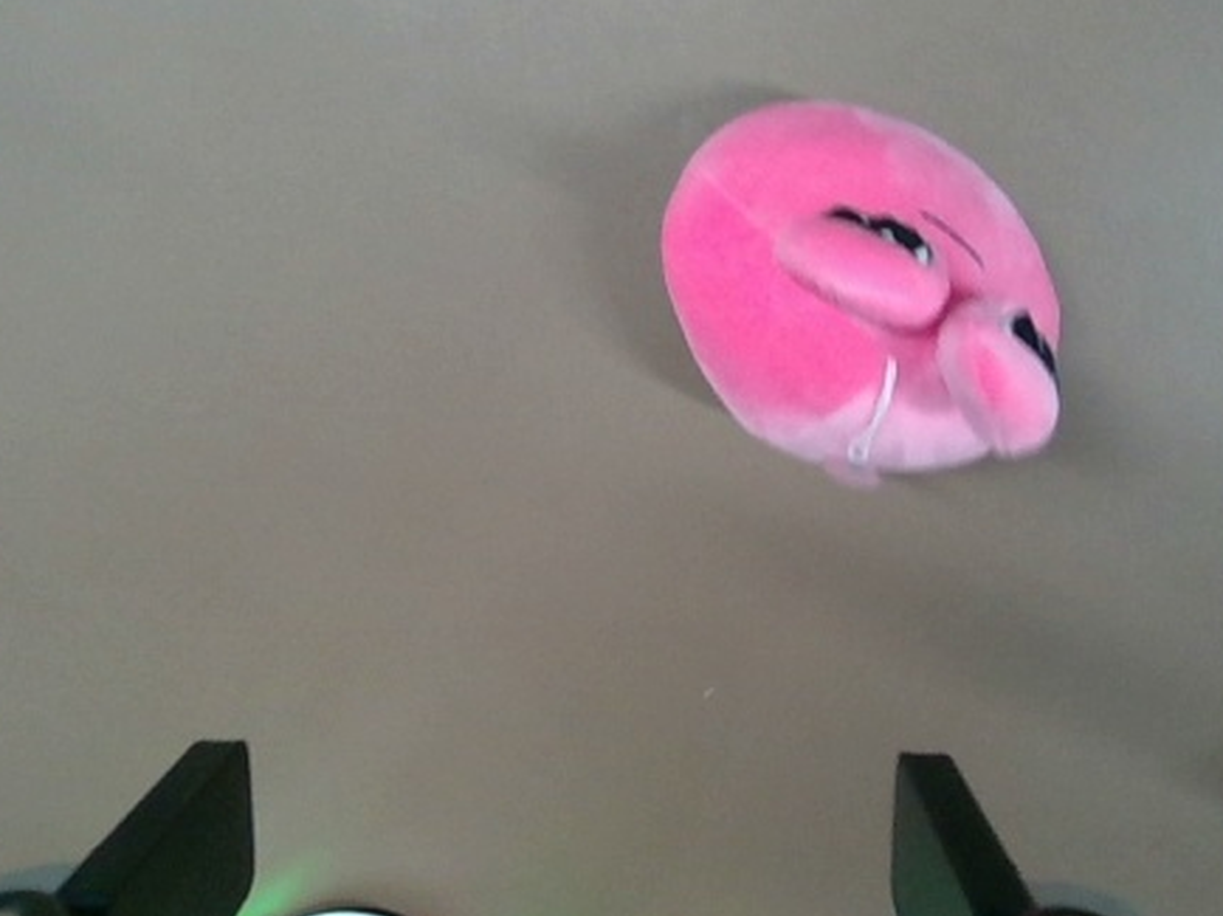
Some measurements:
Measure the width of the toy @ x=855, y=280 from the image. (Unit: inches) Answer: 6.2 inches
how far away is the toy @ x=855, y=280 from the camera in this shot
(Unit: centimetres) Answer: 37.1 centimetres
